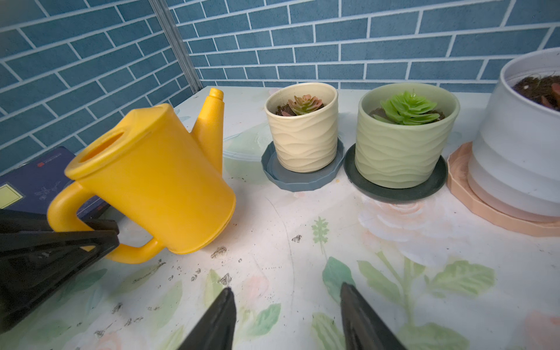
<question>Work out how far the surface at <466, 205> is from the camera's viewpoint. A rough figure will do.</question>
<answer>About 234 mm</answer>
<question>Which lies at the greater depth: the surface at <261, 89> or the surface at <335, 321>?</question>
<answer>The surface at <261, 89></answer>
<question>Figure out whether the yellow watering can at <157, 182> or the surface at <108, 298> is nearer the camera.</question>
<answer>The yellow watering can at <157, 182></answer>
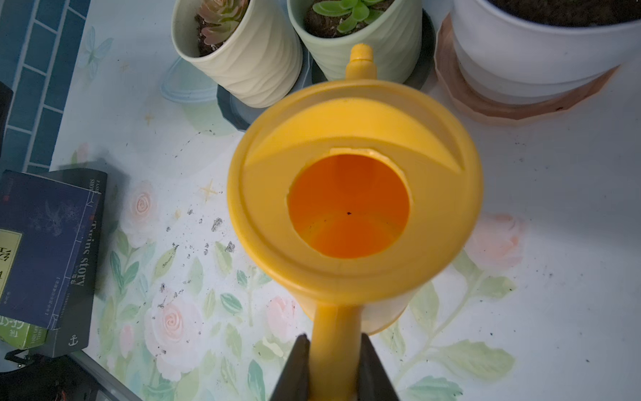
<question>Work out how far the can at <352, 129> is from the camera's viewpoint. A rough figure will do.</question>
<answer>About 97 mm</answer>
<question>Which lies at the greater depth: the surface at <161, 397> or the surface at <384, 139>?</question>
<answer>The surface at <161, 397></answer>
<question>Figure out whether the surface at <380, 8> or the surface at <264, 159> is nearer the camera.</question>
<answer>The surface at <264, 159></answer>
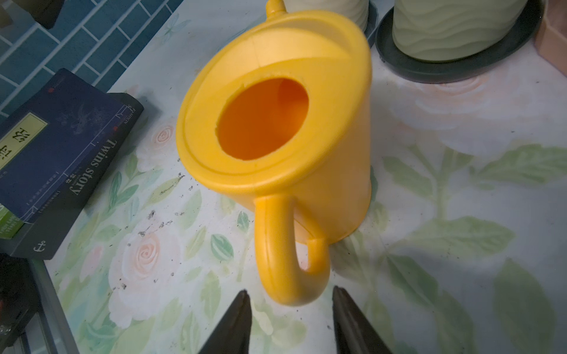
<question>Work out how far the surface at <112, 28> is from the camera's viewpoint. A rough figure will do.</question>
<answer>About 519 mm</answer>
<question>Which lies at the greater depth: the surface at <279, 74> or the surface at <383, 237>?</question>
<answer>The surface at <383, 237></answer>
